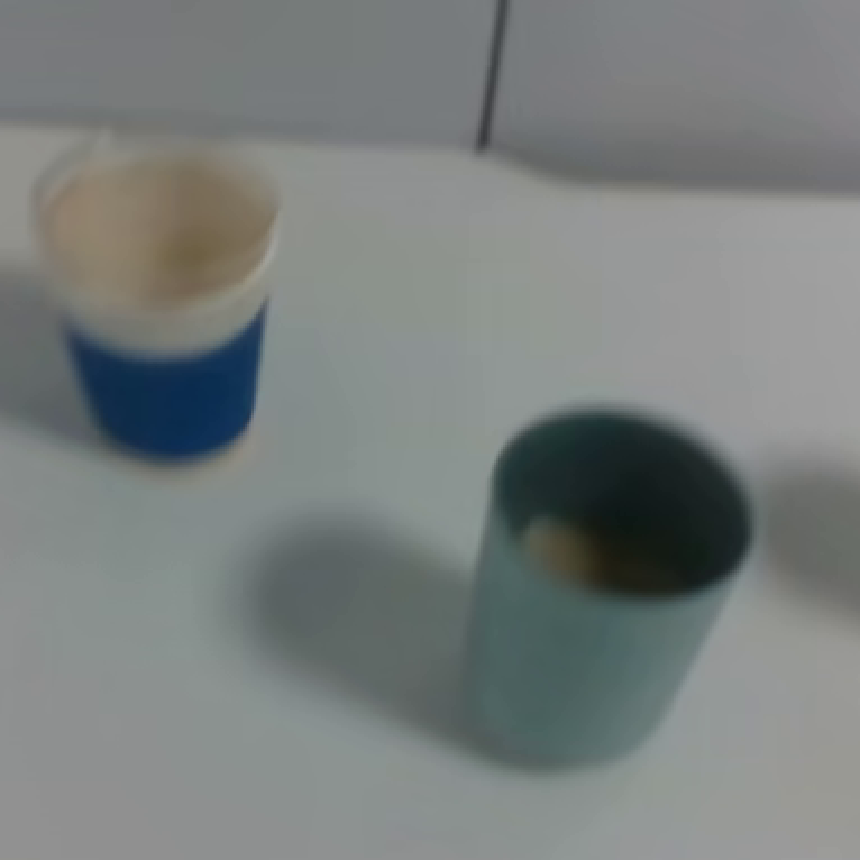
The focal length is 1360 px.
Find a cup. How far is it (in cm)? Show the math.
Pixel: (153, 232)
Edge pixels: (55, 291), (265, 309)
Apparent size = √((265 - 55)² + (309 - 291)²) = 211 px
Physical size ≈ 6.8 cm
Depth = focal length × physical size / apparent size = 1360 × 6.8 / 211 = 43.8 cm
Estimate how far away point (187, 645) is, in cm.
43.6
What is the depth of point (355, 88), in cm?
59.1
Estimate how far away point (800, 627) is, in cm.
46.6
